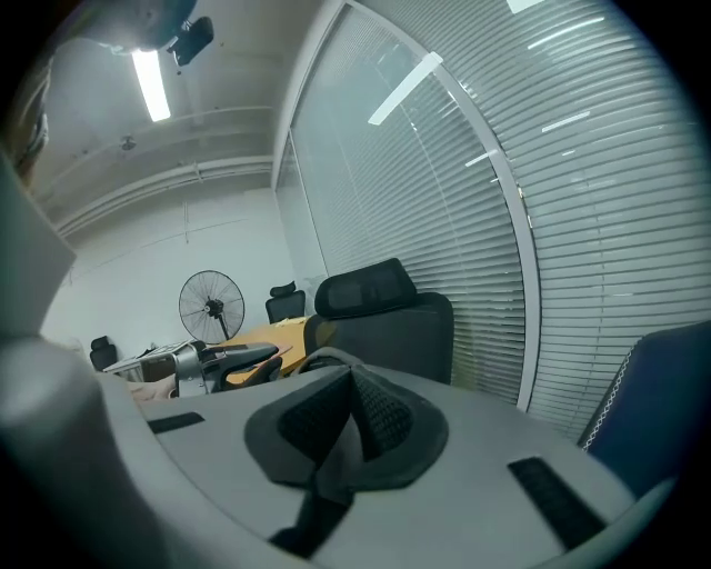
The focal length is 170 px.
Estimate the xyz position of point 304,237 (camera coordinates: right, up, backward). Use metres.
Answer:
(-0.435, 0.369, -1.372)

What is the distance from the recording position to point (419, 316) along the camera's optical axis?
0.471m

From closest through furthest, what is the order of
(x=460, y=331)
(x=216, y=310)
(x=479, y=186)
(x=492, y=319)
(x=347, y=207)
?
(x=479, y=186) < (x=492, y=319) < (x=460, y=331) < (x=347, y=207) < (x=216, y=310)

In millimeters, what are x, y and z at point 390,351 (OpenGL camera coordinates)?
(102, -211, -470)

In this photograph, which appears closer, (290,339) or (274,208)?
(290,339)

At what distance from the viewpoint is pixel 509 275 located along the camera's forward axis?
0.320 metres

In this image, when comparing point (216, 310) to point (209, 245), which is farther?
point (209, 245)

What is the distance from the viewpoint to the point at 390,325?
502 mm

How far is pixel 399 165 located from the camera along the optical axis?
0.483 meters

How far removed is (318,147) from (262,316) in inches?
74.40

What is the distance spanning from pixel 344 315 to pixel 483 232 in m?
0.484

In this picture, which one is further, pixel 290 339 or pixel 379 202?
pixel 290 339

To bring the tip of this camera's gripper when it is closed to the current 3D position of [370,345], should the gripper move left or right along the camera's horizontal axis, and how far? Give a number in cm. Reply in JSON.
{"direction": "right", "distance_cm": 5.2}

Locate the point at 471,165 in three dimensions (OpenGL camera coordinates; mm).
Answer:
(282, 282, -314)

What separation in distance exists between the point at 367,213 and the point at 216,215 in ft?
7.367

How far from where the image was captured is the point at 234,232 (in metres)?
1.848

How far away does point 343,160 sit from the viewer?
2.296 ft

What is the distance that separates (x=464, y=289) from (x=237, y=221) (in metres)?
2.489

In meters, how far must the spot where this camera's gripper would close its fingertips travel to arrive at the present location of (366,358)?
0.433

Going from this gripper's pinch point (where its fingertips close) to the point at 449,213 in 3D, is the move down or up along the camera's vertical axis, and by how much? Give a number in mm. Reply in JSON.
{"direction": "up", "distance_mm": 236}

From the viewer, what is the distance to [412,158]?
0.436 m

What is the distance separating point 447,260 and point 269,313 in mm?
1825

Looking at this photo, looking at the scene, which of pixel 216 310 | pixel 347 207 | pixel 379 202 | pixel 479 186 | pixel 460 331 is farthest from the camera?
pixel 216 310

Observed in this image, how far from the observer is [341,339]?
0.551 metres

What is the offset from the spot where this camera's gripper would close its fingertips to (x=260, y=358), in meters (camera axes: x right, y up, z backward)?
(-0.125, -0.055, -0.095)

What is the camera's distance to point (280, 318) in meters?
1.702

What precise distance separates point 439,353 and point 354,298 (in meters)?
0.311
